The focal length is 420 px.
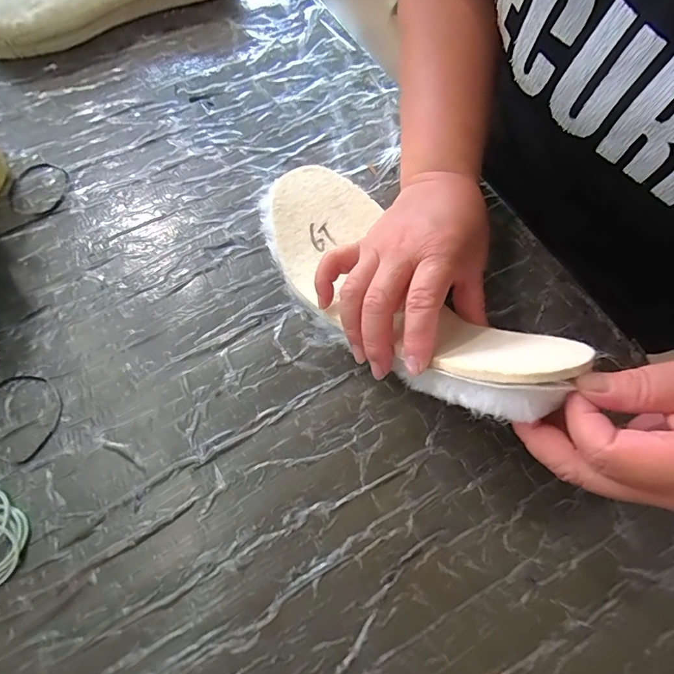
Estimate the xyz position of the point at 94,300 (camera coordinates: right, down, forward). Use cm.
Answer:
(-19.2, -2.9, 33.0)

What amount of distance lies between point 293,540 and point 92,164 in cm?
36.2

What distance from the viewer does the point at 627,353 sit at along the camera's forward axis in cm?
31.3

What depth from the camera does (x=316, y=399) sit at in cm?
30.5

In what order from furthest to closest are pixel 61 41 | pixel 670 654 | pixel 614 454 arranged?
pixel 61 41 → pixel 670 654 → pixel 614 454

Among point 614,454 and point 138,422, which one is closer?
point 614,454

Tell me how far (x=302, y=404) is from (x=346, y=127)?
0.267 metres

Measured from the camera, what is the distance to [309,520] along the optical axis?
0.905 ft

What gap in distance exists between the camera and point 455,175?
28.3 cm

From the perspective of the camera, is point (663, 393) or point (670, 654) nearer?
point (663, 393)

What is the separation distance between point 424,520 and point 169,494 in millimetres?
171

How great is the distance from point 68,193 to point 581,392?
0.417 m

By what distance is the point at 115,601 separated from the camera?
0.257 meters

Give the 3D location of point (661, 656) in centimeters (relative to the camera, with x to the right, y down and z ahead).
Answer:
(19.2, 18.9, 24.7)

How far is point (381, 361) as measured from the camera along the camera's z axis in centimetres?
25.6

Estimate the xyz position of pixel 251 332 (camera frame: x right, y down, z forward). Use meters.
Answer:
(-0.066, -0.003, 0.323)

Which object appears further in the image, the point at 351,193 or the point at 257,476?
the point at 351,193

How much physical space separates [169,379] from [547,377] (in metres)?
0.250

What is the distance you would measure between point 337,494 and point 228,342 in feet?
0.451

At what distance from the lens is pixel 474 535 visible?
10.76 inches

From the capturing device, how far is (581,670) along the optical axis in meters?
0.246

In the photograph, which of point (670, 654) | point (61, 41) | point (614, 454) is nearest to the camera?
point (614, 454)

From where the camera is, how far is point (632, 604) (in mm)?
257
